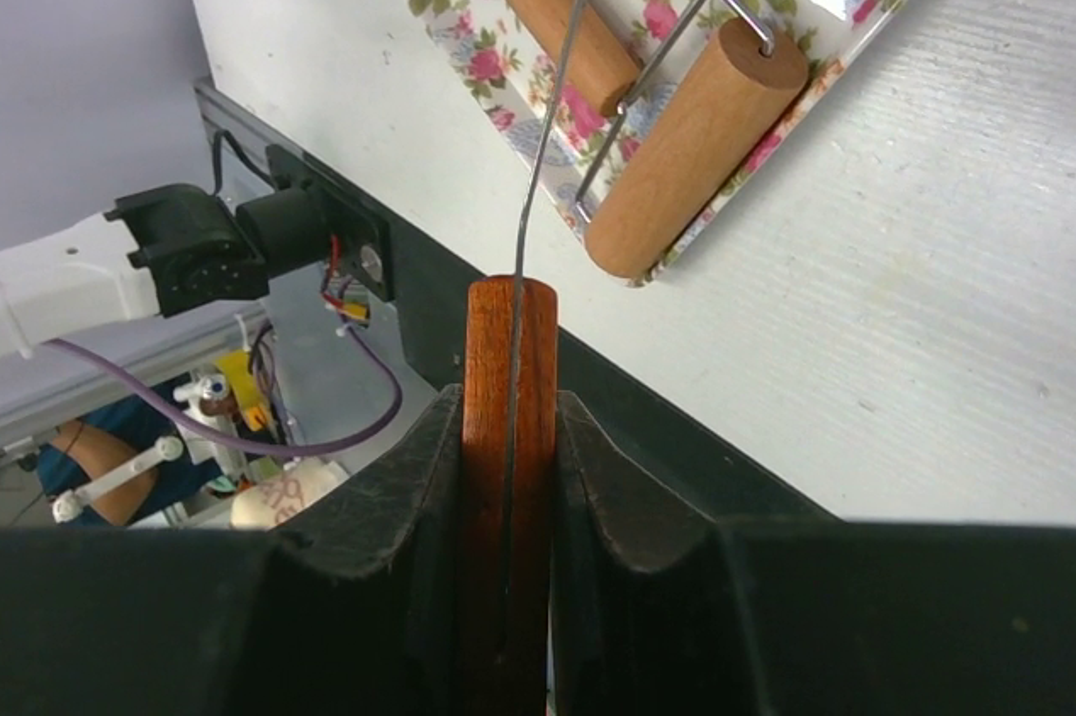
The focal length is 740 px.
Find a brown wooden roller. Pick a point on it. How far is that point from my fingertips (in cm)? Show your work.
Where the fingertips would meet: at (507, 398), depth ≈ 14.9 cm
Brown wooden roller: at (740, 89), depth ≈ 21.0 cm
Ahead = object depth − fingertip depth = 21.0 − 14.9 = 6.1 cm
Right of the fingertips ≈ 6.5 cm
Down from the fingertips ≈ -8.1 cm
Straight-line distance = √(ahead² + right² + down²) = √(6.1² + 6.5² + (-8.1)²) = 12.0 cm
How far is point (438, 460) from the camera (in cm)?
9.9
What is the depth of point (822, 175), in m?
0.235
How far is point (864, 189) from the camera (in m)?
0.225
